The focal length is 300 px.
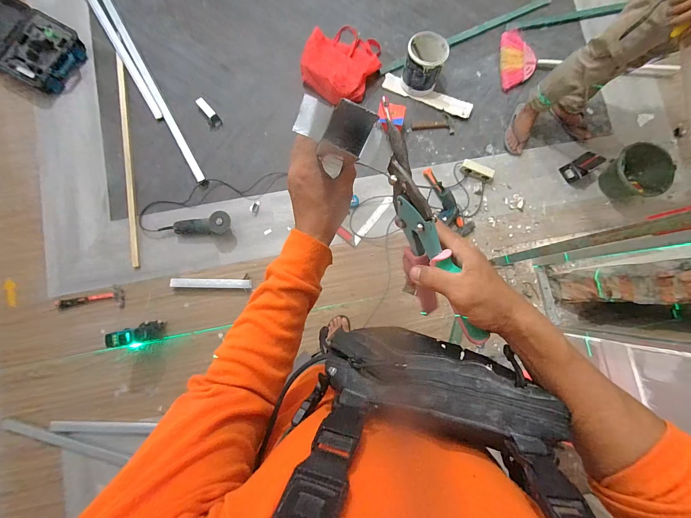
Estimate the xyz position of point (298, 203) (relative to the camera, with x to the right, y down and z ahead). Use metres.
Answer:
(-0.057, -0.066, 0.361)

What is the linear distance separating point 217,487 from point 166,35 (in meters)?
2.036

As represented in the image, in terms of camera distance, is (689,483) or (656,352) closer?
(689,483)

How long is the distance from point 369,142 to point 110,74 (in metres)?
1.913

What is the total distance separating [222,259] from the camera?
4.836ft

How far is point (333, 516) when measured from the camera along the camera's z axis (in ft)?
0.579

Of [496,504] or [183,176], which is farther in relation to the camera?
[183,176]

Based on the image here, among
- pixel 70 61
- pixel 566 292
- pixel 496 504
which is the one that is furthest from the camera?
pixel 70 61

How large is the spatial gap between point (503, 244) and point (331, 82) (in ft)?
3.630

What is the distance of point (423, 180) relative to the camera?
1485 mm

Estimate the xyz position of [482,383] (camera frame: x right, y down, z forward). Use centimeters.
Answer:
(13.8, 12.5, 30.4)

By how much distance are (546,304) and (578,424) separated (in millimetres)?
1368

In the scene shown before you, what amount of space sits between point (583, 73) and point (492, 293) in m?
1.353

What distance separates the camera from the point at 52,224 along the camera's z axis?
1.424m

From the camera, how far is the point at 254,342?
1.151ft

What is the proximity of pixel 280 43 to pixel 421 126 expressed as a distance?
81.9cm

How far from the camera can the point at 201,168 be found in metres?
1.445

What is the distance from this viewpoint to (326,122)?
282mm

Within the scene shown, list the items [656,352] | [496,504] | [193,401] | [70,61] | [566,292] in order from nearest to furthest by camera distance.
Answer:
[496,504] → [193,401] → [656,352] → [566,292] → [70,61]

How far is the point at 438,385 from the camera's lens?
0.299 m

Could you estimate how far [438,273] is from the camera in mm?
293

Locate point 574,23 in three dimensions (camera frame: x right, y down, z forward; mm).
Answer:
(1208, -1242, 1590)
